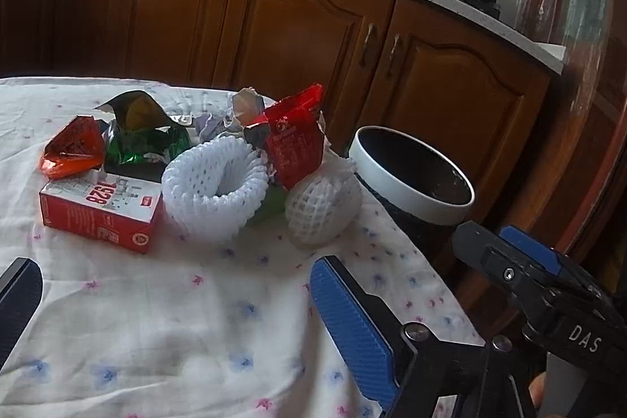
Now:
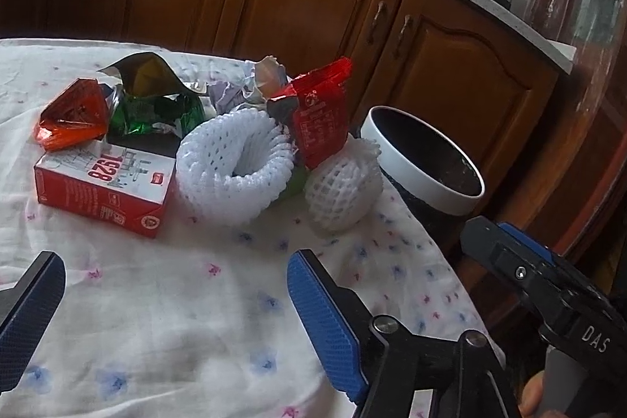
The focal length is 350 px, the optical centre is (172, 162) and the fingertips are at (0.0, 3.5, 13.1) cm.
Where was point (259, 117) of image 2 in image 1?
[236, 144]
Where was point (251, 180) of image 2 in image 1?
[227, 199]
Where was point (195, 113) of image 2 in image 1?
[182, 143]
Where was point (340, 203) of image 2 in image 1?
[316, 218]
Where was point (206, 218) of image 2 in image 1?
[191, 236]
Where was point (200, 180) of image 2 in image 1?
[181, 201]
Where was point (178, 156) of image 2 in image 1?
[163, 181]
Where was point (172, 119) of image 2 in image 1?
[162, 149]
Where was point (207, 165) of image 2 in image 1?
[189, 188]
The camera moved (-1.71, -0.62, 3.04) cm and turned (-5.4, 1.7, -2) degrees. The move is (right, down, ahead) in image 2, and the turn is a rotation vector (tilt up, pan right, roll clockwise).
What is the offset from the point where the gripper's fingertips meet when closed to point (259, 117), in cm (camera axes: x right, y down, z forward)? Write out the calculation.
In image 1: (236, 144)
Lens distortion: small
With the camera's turn undone = (236, 144) rotated by (5.4, -1.7, 2) degrees = (227, 113)
Shift in x = 227 - 259 = -32 px
Pixels from centre = 227 - 172 = 55 px
Depth = (focal length · move right - pixels from centre · move ahead) / shift = (350 · (-1.71) - 55 · 3.04) / (-32) = (-598.5 - 167.2) / (-32) = -765.7 / (-32) = 23.9 cm
Right of the camera ≈ 6.1 cm
Down from the camera ≈ -3.2 cm
From the fingertips = (right, down, depth) - fingertips = (6.1, -3.2, 23.9) - (0.0, 3.5, 13.1) = (6.1, -6.7, 10.8) cm
Between the fingers? no
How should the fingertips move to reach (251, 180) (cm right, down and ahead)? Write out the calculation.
In image 1: (227, 199)
Lens distortion: small
With the camera's turn undone = (227, 199) rotated by (5.4, -1.7, 2) degrees = (215, 167)
Shift in x = 215 - 251 = -36 px
Pixels from centre = 215 - 172 = 43 px
Depth = (focal length · move right - pixels from centre · move ahead) / shift = (350 · (-1.71) - 43 · 3.04) / (-36) = (-598.5 - 130.72) / (-36) = -729.22 / (-36) = 20.3 cm
Right of the camera = (x - centre x) · depth / focal length = (251 - 172) · 20.3 / 350 = 4.6 cm
Down from the camera = (y - centre y) · depth / focal length = (180 - 162) · 20.3 / 350 = 1.0 cm
From the fingertips = (right, down, depth) - fingertips = (4.6, 1.0, 20.3) - (0.0, 3.5, 13.1) = (4.6, -2.5, 7.2) cm
Between the fingers? no
